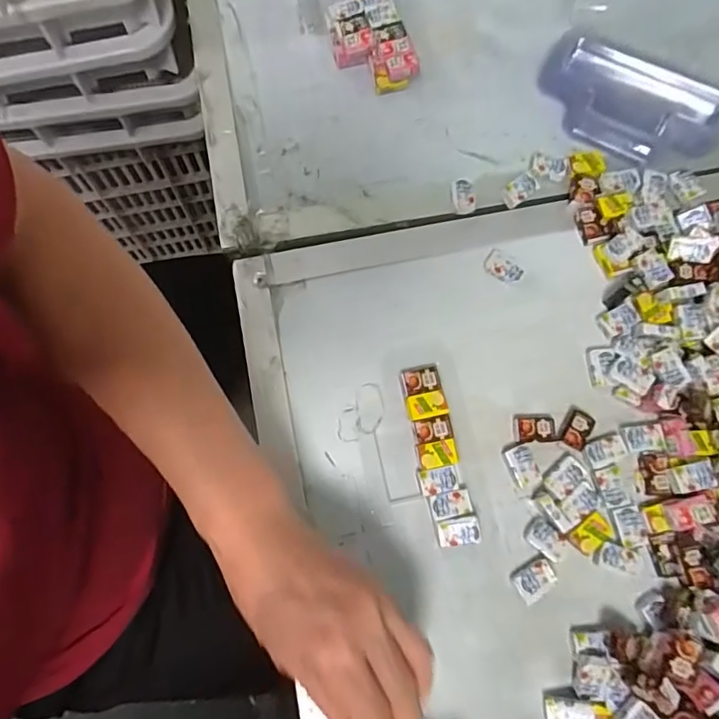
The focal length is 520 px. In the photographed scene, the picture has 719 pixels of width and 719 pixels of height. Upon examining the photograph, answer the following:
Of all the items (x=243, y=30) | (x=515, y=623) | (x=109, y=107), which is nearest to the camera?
(x=515, y=623)

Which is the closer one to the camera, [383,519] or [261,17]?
[383,519]

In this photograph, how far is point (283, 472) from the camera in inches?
13.70

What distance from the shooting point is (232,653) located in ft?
1.58

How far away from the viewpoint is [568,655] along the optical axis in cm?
33.3

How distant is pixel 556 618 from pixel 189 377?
0.27 metres

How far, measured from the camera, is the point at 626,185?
40.5 centimetres

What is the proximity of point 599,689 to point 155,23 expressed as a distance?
2.179 ft

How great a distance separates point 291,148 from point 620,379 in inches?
11.71

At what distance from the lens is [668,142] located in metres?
0.41

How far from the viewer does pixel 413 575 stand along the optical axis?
0.34 meters

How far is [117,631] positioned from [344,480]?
0.20 meters

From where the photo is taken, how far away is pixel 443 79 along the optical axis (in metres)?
0.43

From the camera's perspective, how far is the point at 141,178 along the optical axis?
0.79 meters

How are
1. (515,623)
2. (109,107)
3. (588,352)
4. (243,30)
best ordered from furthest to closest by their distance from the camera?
(109,107) > (243,30) > (588,352) > (515,623)

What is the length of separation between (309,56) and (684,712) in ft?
1.71

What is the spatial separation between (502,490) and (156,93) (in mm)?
551

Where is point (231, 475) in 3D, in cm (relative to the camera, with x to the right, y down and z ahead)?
(-6.9, 6.2, 27.3)

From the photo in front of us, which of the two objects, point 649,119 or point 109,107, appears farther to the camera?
point 109,107

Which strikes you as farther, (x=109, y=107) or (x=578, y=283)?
(x=109, y=107)

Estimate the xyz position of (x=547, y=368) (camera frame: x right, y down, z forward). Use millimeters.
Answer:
(130, 6, 373)

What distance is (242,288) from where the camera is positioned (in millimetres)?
378

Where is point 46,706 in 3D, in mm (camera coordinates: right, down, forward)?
(-250, 277, 396)
